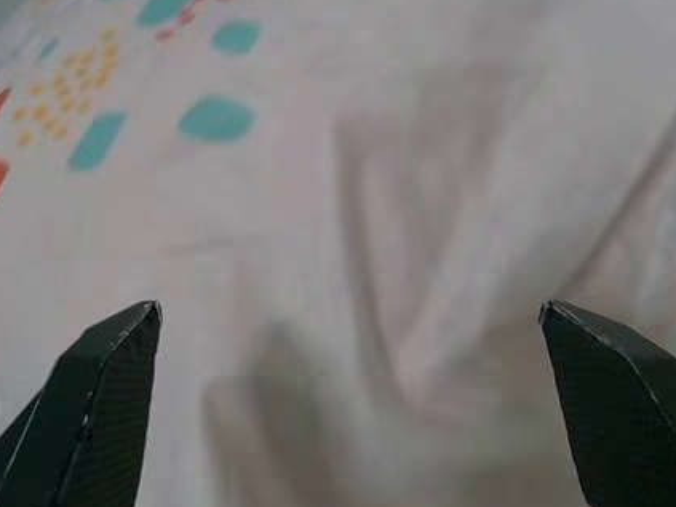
How far from the camera would you say the point at (x=429, y=245) is, in centimeters?
Answer:
~15.9 cm
Now determine: the point at (x=98, y=423) or the point at (x=203, y=207), which is farther from the camera?
Answer:
The point at (x=203, y=207)
how far between the point at (x=98, y=423) and the point at (x=286, y=53)
Give it in centimeters.
Answer:
~13.1 cm
Where along the depth axis is the point at (x=111, y=226), counting from the camera, in centimeters?
Answer:
~17.9 cm
Compute the depth of the point at (x=286, y=53) in camera coordinates. Give it in centimeters.
Answer:
~18.2 cm
What depth would a depth sensor at the camera report for the point at (x=306, y=93), in centimeters?
Answer:
~17.2 cm
